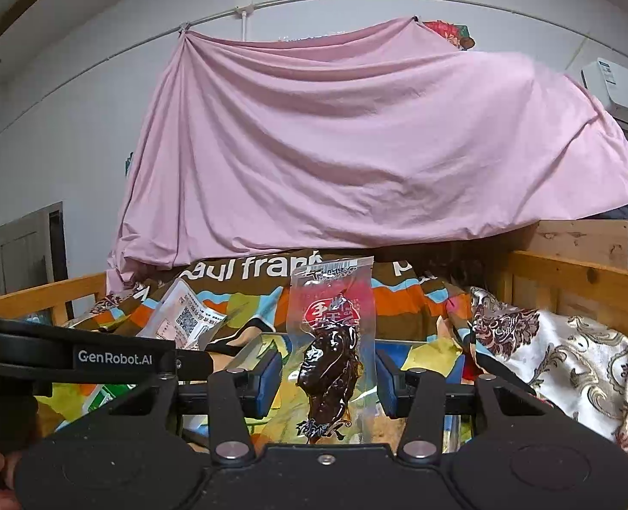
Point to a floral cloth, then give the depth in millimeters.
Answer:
(580, 362), 258 millimeters

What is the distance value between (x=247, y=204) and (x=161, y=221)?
0.985ft

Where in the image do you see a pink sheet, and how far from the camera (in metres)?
[365, 156], 0.709 metres

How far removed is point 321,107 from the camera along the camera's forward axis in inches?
30.94

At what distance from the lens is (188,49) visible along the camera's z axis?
1030 millimetres

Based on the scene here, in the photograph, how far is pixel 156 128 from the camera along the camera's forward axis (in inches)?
38.11

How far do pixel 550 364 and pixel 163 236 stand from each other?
0.986 metres

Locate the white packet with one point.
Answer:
[186,319]

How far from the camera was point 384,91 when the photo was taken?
703mm

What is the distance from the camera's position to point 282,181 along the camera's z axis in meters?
0.827

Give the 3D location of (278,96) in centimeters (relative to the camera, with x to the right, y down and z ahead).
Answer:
(-10.4, -45.8, 84.0)

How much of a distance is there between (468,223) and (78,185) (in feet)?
5.181

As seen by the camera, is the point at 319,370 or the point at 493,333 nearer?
the point at 319,370

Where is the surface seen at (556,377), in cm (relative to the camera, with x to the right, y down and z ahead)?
(29.3, 14.2, 28.3)

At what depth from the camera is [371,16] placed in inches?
40.01

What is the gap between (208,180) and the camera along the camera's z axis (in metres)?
0.933

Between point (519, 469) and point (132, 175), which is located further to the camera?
point (132, 175)

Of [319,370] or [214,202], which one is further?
[214,202]

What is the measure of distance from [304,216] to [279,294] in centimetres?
22.5

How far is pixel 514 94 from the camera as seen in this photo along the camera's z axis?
560 mm
